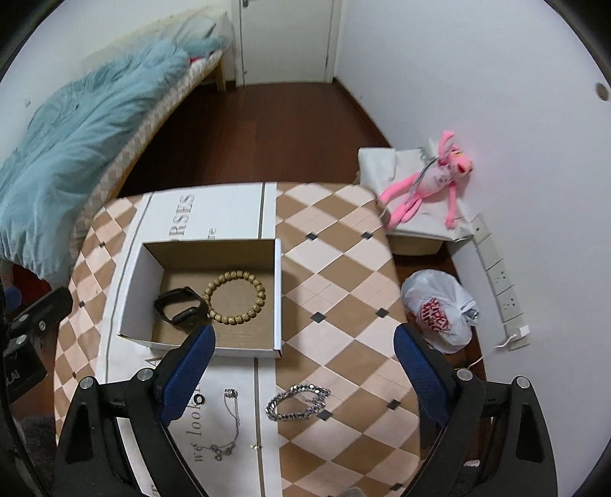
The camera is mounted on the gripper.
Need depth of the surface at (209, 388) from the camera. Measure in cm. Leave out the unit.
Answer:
23.1
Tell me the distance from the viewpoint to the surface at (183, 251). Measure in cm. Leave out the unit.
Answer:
26.5
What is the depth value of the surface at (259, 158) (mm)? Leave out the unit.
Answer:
1131
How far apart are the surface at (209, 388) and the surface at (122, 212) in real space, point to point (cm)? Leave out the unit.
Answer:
36.9
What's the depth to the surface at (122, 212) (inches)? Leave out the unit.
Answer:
14.0
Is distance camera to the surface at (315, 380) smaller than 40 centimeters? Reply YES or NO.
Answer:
YES
